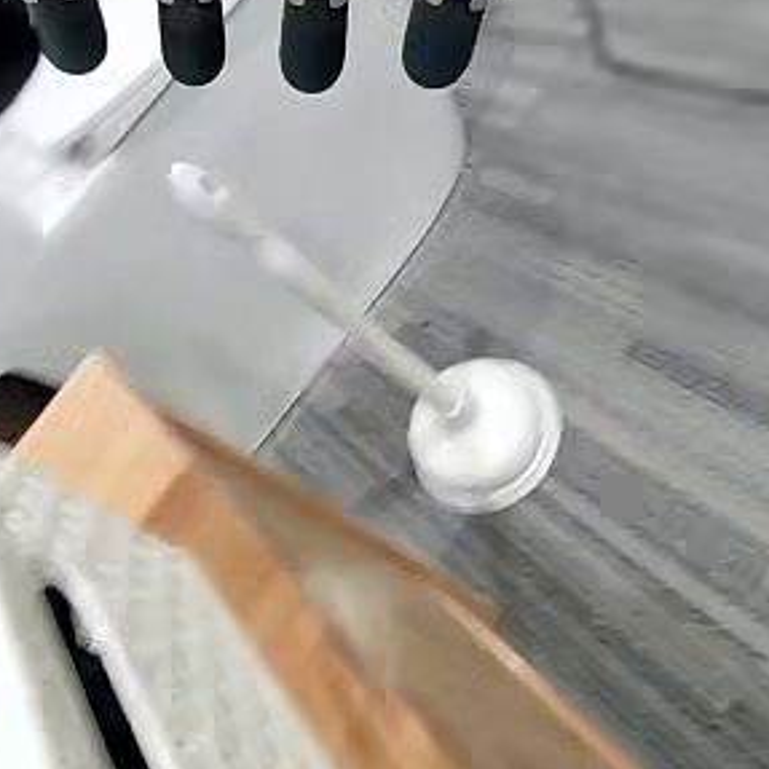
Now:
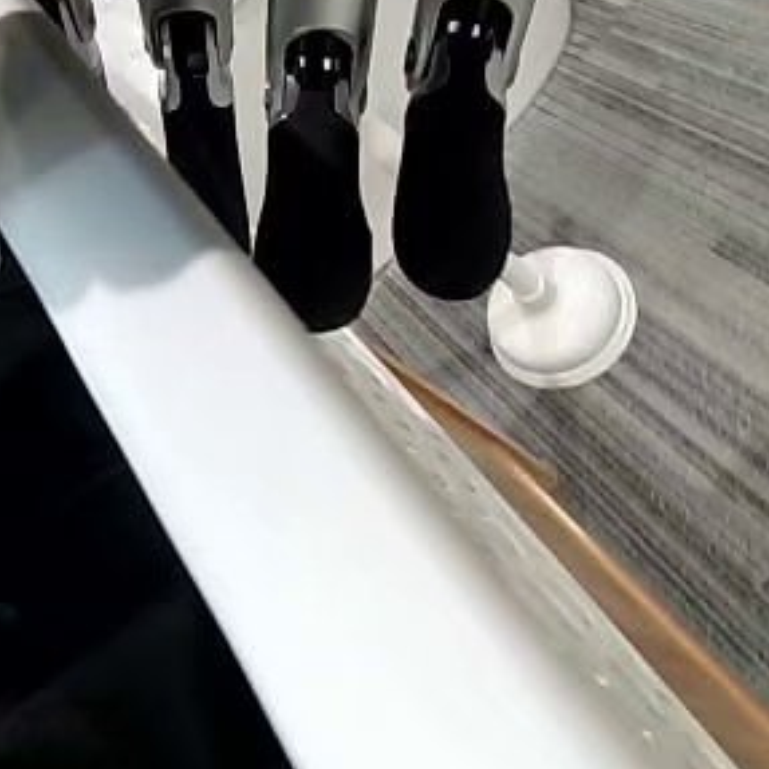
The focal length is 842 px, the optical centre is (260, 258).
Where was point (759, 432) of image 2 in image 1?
[697, 543]
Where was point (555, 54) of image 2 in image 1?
[455, 174]
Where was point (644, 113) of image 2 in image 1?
[543, 225]
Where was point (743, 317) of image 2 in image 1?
[664, 421]
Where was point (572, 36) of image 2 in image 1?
[467, 158]
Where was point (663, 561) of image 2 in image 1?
[616, 697]
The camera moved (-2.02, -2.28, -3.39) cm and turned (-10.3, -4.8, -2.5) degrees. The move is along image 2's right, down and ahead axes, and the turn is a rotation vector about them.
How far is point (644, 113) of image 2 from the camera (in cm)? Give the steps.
Match in image 1: (543, 225)
Lens distortion: small
Without the rotation = (543, 225) rotated by (10.3, 4.8, 2.5) degrees = (636, 82)
Parallax in y = 82 - 113 = -31 px
Pixels from centre = 82 - 258 = -176 px
Depth = (focal length × move down - pixels from centre × move ahead) / parallax = (842 × (-2.28) - (-176) × (-3.39)) / (-31) = (-1919.76 - 596.64) / (-31) = -2516.4 / (-31) = 81.2 cm
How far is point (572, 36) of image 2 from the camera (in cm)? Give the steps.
Match in image 1: (467, 158)
Lens distortion: small
Without the rotation = (467, 158) rotated by (10.3, 4.8, 2.5) degrees = (561, 6)
Parallax in y = 6 - 36 = -30 px
Pixels from centre = 6 - 258 = -252 px
Depth = (focal length × move down - pixels from centre × move ahead) / parallax = (842 × (-2.28) - (-252) × (-3.39)) / (-30) = (-1919.76 - 854.28) / (-30) = -2774.04 / (-30) = 92.5 cm
